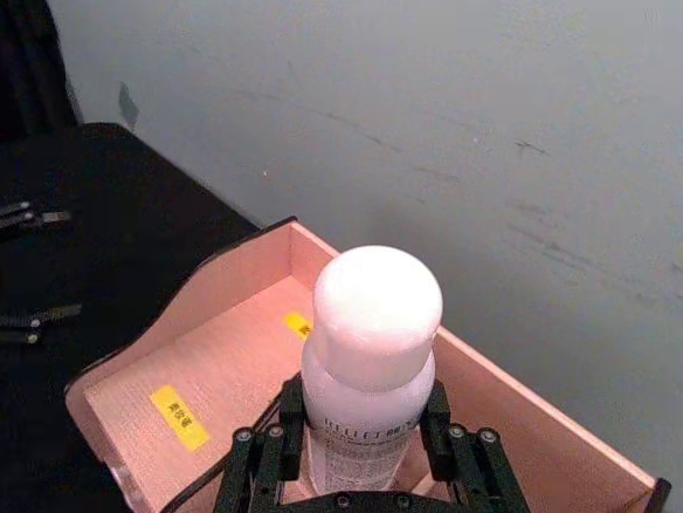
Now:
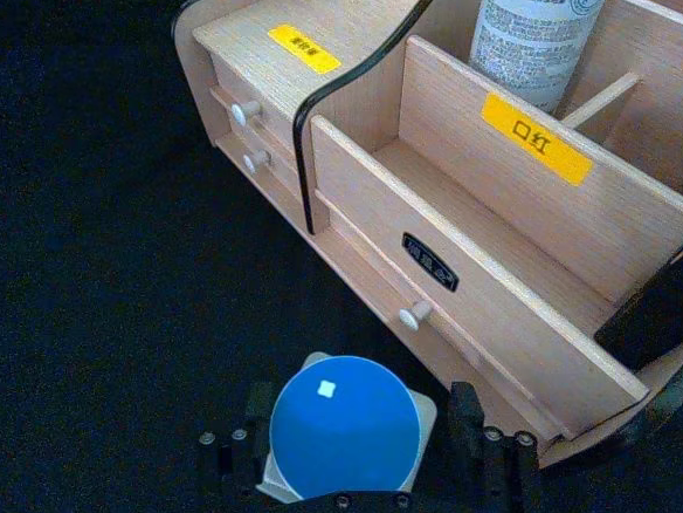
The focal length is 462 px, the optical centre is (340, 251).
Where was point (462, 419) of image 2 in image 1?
on the gripper
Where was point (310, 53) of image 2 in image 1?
[184, 423]
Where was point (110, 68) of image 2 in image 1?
[14, 361]
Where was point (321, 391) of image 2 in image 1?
out of view
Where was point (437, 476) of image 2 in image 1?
out of view
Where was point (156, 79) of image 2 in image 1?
[57, 375]
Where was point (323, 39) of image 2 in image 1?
[197, 405]
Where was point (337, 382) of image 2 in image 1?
out of view
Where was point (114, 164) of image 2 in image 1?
out of view
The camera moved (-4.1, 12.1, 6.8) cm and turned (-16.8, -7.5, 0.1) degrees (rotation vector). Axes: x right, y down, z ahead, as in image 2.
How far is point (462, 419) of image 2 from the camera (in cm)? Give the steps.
In image 1: it moves with the camera, so can't triangulate
Depth ≈ 14.3 cm
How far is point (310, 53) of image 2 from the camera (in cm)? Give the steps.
In image 1: (184, 423)
Lens distortion: small
Corrected for the turn = (184, 423) rotated by (16.8, 7.5, -0.1) degrees = (257, 277)
Shift in y = 277 − 53 = 224 px
Pixels from centre = 277 − 251 = 26 px
Depth = (focal length × move down − pixels from centre × move ahead) ÷ shift = (462 × 12.1 − 26 × 6.8) ÷ 224 = (5590.2 − 176.8) ÷ 224 = 5413.4 ÷ 224 = 24.2 cm
